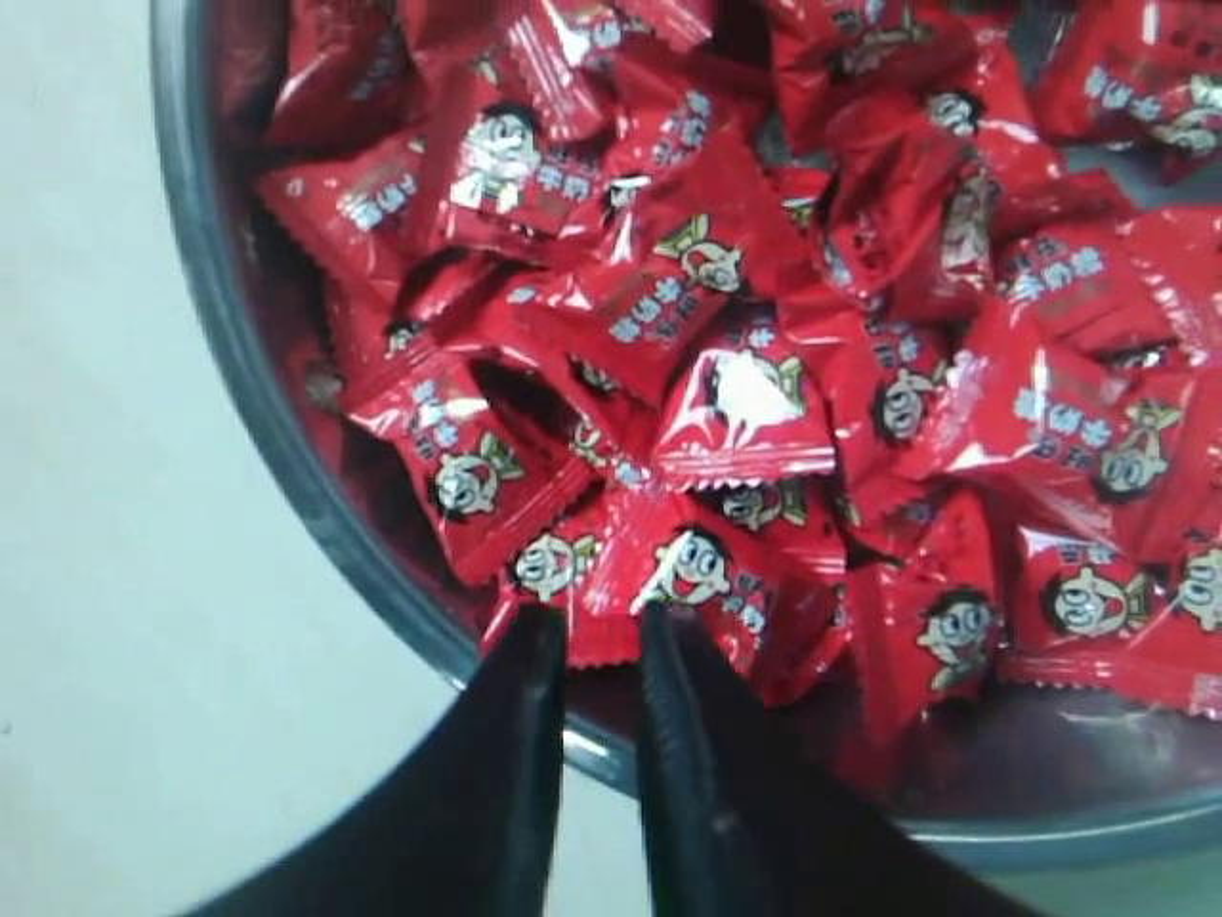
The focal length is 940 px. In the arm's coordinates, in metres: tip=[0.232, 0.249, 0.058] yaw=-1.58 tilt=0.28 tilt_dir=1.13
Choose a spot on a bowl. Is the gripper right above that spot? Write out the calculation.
Bowl: at (1037, 778)
Where the gripper would land: (652, 571)
Gap right in the picture ≈ 0.062 m
Gap up in the picture ≈ -0.031 m
Picture right, in the arm's axes = (cos(yaw), sin(yaw)) = (cos(-1.58), sin(-1.58)) = (-0.009, -1.000)
Picture up, in the arm's axes = (-sin(yaw), cos(yaw)) = (1.000, -0.009)
Move = gap right × picture right + gap up × picture up = 0.062 × (-0.009, -1.000) + (-0.031) × (1.000, -0.009) = (-0.032, -0.062) m
Target = tip + move = (0.232, 0.249) + (-0.032, -0.062) = (0.200, 0.187) m
Length of the move = √((-0.032)² + (-0.062)²) = 0.070 m
Lined up (within 0.02 m)? 0.070 ≥ 0.02, so no
